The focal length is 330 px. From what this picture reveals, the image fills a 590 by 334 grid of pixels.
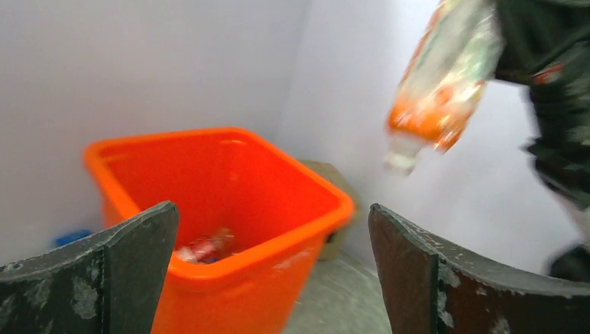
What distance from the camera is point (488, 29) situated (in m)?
0.276

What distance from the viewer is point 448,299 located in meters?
0.077

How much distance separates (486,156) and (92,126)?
0.861 meters

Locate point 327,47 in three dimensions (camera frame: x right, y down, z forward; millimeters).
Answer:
(94, -347, 965)

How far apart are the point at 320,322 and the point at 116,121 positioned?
632 millimetres

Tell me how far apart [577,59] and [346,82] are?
2.243 feet

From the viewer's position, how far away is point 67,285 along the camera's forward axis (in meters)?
0.072

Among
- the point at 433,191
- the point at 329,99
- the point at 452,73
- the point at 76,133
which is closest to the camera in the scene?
the point at 452,73

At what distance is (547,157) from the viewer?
0.381m

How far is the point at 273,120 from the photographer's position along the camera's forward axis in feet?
3.578

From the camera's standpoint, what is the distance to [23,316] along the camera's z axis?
0.060 metres

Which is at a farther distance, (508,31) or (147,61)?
(147,61)

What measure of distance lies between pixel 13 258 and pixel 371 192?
867mm

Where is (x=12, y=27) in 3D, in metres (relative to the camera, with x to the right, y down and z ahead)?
(-0.440, -0.217, 0.498)

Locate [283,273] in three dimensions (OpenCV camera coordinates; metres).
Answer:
(-0.016, 0.142, 0.439)

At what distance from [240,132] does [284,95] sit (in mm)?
481

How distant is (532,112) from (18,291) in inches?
17.10

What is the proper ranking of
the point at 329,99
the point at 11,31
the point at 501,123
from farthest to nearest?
the point at 329,99
the point at 501,123
the point at 11,31

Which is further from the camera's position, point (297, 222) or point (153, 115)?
point (153, 115)

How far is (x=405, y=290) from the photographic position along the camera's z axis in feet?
0.338

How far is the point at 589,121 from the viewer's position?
331mm

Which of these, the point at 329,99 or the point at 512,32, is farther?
the point at 329,99

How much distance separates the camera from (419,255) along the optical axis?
0.301 feet
